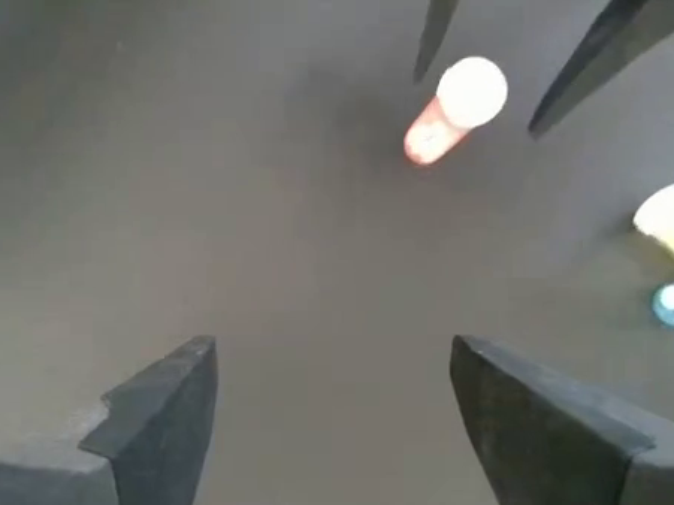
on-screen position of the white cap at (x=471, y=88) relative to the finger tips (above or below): above
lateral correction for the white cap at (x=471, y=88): right
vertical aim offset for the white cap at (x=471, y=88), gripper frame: 5.9 centimetres up
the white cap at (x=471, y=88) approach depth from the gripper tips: 11.8 centimetres
